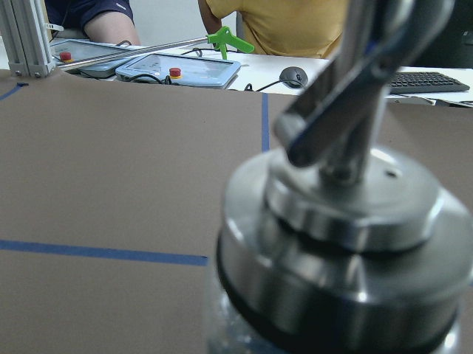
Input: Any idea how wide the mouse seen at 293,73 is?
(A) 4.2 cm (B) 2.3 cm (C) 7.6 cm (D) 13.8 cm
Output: C
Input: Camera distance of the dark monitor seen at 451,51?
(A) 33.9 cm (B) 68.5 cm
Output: B
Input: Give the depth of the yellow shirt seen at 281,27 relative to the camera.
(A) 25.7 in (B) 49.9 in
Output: B
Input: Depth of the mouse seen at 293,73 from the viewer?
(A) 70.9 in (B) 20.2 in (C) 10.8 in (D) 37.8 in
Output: D
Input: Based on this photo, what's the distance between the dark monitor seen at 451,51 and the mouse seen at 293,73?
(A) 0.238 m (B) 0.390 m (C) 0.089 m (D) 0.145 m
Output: B
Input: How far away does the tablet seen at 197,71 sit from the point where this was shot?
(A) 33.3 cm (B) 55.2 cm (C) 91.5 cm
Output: C
